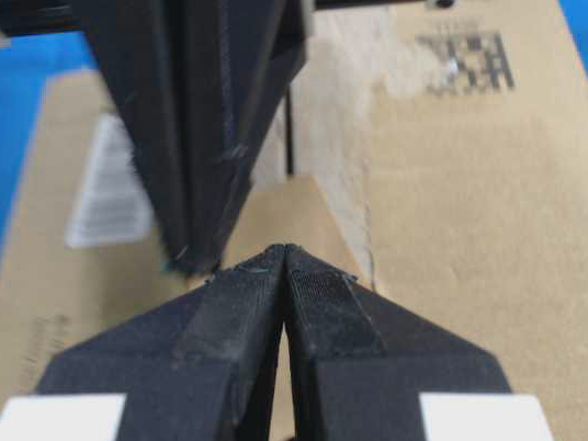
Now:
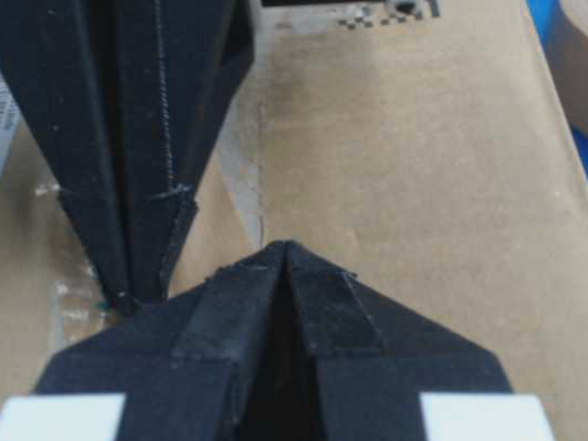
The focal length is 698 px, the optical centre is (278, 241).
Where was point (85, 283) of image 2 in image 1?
hidden
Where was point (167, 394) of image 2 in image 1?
on the gripper
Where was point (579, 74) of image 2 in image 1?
out of view
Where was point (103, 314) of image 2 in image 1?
hidden
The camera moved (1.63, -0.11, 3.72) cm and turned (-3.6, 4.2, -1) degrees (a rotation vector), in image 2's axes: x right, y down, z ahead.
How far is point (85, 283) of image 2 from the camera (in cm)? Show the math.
Same point in image 1: hidden, so can't triangulate
Estimated depth ~ 14.1 cm
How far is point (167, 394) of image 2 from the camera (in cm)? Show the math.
Same point in image 1: it moves with the camera, so can't triangulate
Estimated depth ~ 7.0 cm
